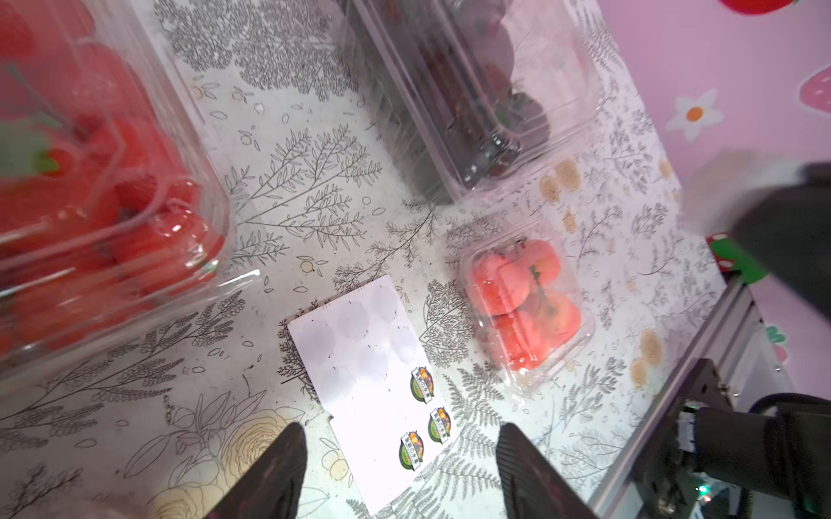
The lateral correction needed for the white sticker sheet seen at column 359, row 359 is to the left.
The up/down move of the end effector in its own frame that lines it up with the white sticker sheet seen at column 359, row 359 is 4.0 centimetres down.
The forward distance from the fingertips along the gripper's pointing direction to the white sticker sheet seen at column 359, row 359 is 7.5 centimetres.
